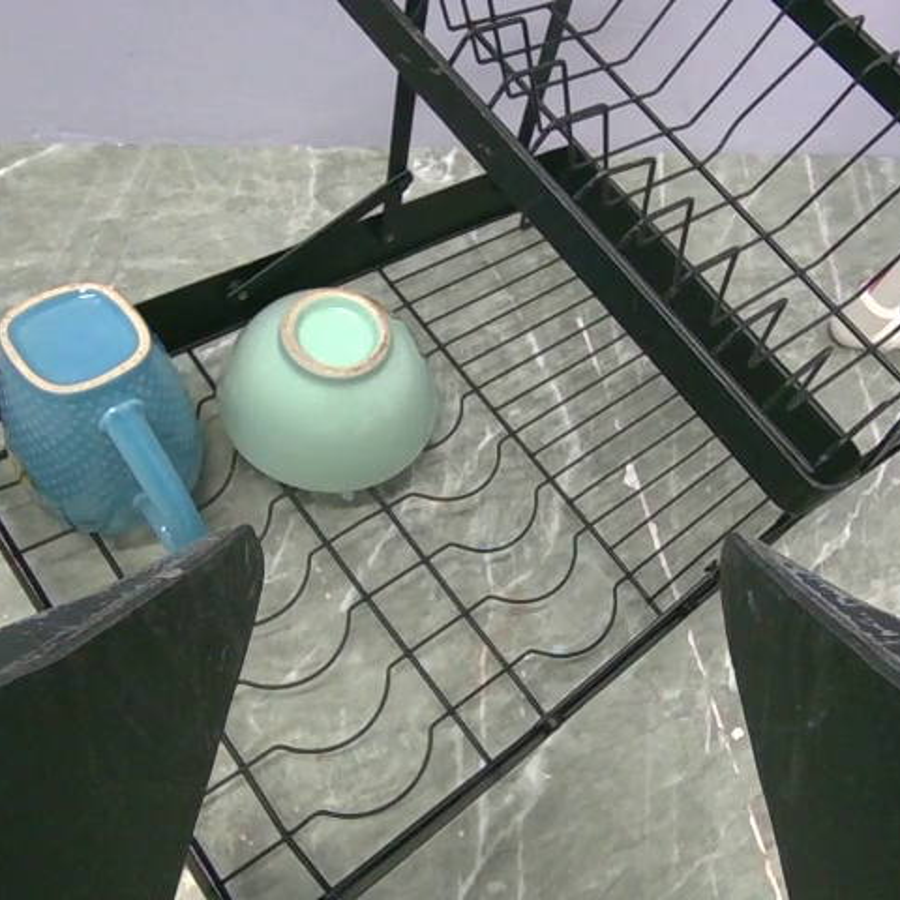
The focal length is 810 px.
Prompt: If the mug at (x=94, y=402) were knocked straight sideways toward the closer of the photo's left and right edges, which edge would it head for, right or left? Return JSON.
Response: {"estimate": "left"}

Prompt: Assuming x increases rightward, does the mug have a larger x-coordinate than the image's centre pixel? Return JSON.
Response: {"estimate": "no"}

